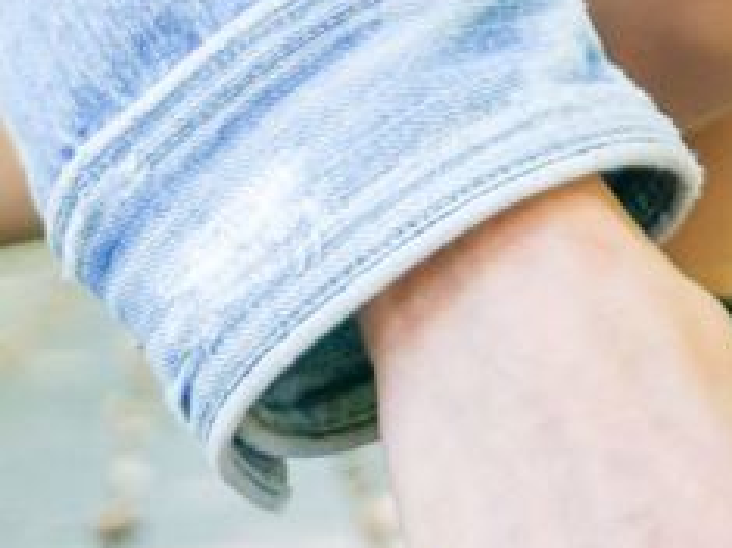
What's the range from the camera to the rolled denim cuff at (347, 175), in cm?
Along the camera's viewing axis, the rolled denim cuff at (347, 175) is 81.8 centimetres out.
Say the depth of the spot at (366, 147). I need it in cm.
The spot at (366, 147) appears at a camera distance of 81.8 centimetres.
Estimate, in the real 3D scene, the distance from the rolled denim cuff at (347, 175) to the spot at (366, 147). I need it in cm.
The distance from the rolled denim cuff at (347, 175) to the spot at (366, 147) is 0.6 centimetres.
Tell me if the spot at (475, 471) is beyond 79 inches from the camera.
No
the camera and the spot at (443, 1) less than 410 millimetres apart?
No
